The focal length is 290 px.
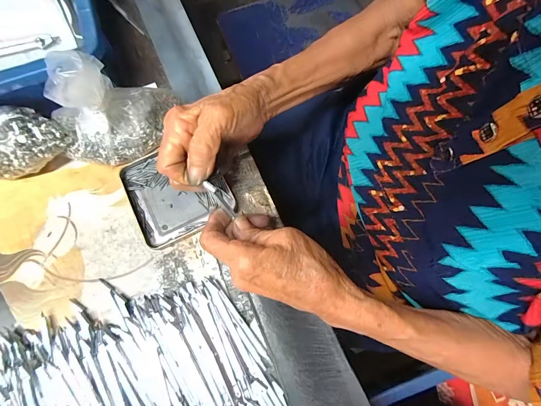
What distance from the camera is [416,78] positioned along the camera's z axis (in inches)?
9.59

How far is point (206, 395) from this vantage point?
0.784ft

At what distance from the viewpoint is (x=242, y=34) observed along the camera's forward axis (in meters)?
1.00

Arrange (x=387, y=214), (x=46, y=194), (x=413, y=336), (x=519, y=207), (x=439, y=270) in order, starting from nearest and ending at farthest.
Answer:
(x=519, y=207) < (x=413, y=336) < (x=439, y=270) < (x=387, y=214) < (x=46, y=194)

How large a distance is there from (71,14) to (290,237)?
30.0 centimetres

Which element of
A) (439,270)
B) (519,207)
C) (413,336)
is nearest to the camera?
(519,207)

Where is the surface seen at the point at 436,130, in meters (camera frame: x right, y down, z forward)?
(0.130, -0.057, 0.227)

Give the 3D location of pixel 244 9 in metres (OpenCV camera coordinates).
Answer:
(-0.093, -0.693, 1.032)

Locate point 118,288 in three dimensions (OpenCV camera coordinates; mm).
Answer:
(-148, 83, 281)

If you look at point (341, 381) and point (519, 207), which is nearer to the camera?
point (519, 207)

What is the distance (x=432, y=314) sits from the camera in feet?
0.77

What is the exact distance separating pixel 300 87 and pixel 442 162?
146 millimetres

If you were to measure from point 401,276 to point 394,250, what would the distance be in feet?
0.08

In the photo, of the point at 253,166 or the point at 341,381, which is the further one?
the point at 253,166

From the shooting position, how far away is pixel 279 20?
1018mm

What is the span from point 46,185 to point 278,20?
0.98 m

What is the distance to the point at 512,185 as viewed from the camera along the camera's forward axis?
0.617 feet

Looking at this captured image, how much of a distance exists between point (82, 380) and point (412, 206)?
12.67 inches

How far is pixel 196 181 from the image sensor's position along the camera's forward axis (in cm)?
23.2

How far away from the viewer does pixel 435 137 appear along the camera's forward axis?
23.0 cm

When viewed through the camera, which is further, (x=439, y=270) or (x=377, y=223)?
(x=377, y=223)

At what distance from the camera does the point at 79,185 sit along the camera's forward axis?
0.31 m

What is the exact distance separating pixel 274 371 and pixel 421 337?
0.416 feet
